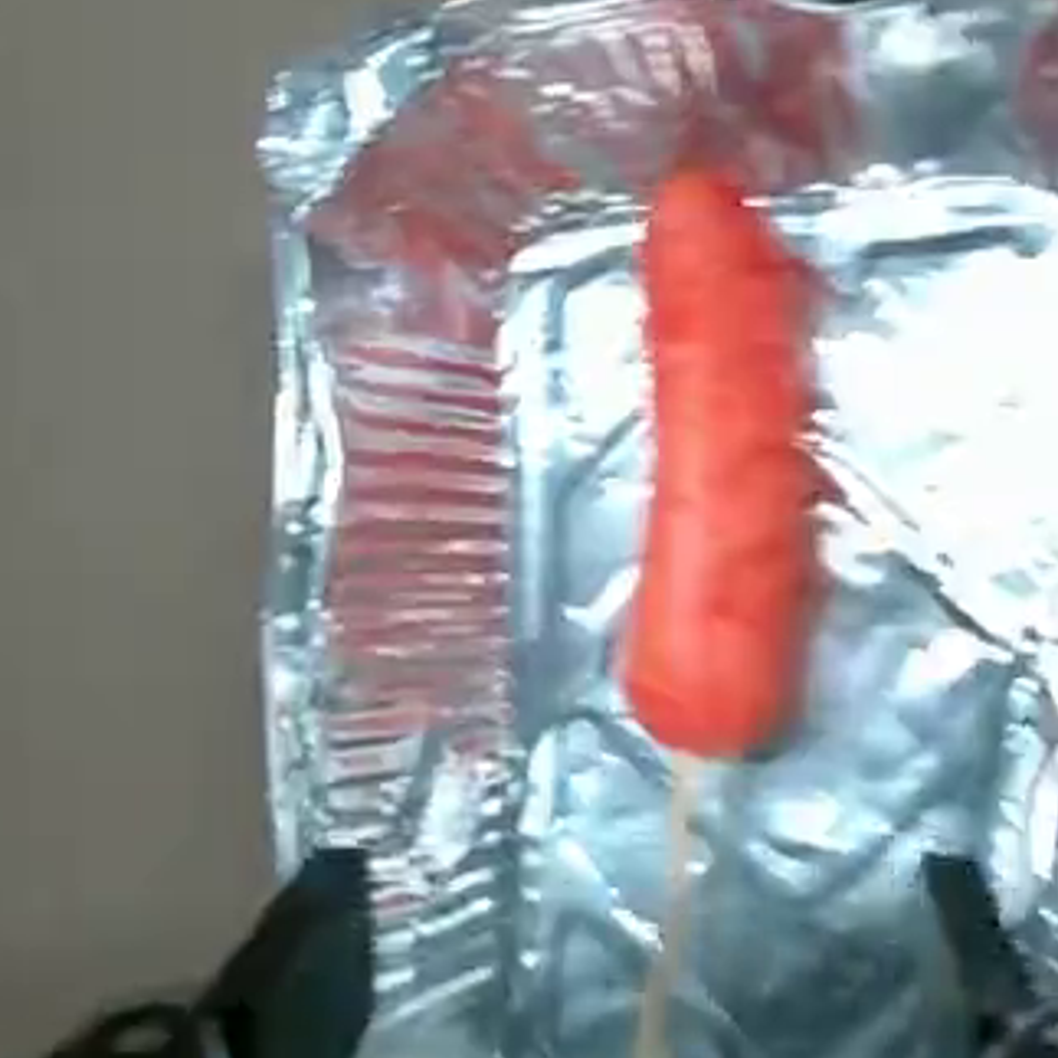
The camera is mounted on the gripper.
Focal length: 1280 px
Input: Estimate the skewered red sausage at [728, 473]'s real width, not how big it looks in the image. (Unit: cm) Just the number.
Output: 2.8
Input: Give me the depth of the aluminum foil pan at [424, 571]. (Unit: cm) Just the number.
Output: 22.1
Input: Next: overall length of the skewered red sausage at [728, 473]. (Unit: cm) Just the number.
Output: 10.0
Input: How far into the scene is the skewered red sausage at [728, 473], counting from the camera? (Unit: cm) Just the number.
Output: 21.7
